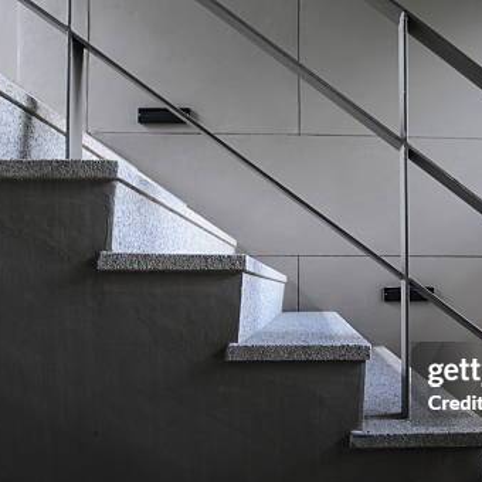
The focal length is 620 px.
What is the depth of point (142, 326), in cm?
117.0
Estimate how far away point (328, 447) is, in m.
1.211
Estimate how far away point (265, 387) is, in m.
1.197
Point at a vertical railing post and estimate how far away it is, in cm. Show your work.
Location: (404, 220)
Endpoints: (404, 13), (407, 416)
Apparent size = √((407 - 404)² + (416 - 13)²) = 403 px
True size ≈ 85.0 cm
Distance = focal length · true size / apparent size = 620 · 85.0 / 403 = 130.8 cm
